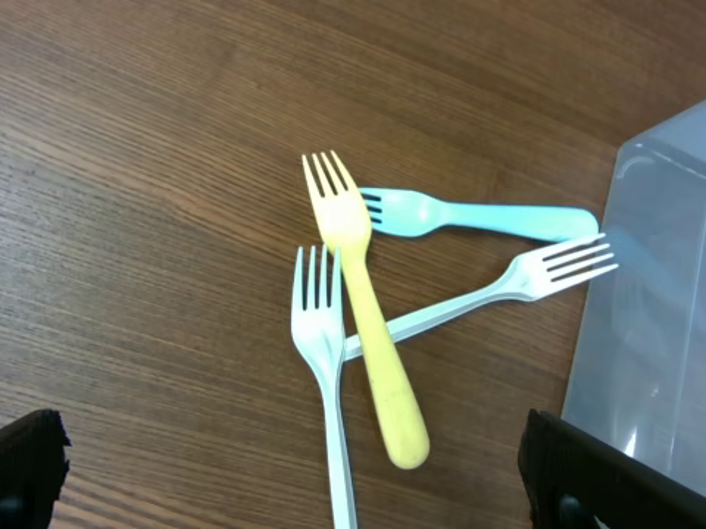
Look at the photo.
[request] Suppose a camera move to centre the blue fork seen at [471, 218] is too small. Which side of centre will the blue fork seen at [471, 218] still be on, right or left?
A. right
B. left
[reply] A
[request] Turning the image 90 degrees clockwise, in which half would the blue fork seen at [471, 218] land, top or bottom?
A. top
B. bottom
[reply] B
